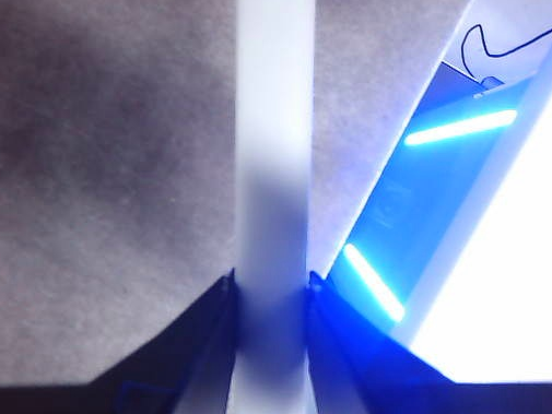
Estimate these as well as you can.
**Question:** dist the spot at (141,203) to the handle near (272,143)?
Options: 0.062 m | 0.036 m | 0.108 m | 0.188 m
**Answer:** 0.108 m

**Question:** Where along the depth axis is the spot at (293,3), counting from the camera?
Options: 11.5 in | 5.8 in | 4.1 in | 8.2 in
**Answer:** 4.1 in

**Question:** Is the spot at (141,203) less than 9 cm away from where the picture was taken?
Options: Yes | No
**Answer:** No

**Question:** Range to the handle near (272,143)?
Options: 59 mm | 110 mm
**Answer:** 110 mm

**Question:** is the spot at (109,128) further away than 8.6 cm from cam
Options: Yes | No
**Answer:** Yes

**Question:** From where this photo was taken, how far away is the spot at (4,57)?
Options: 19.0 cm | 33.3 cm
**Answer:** 19.0 cm

